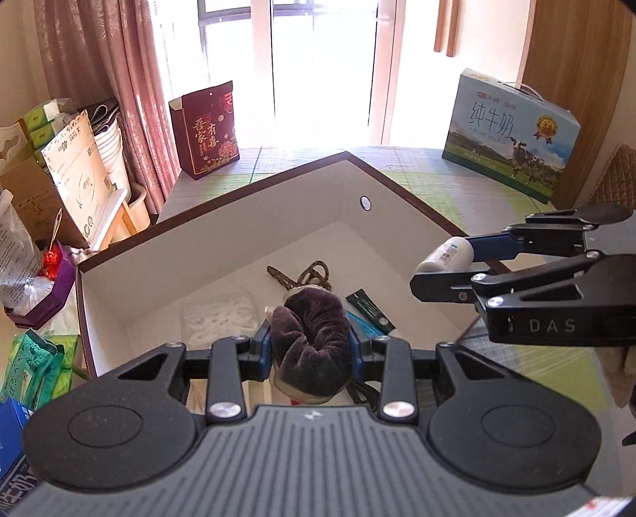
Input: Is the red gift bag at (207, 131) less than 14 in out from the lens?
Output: No.
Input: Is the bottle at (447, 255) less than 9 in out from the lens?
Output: Yes.
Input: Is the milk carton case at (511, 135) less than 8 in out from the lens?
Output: No.
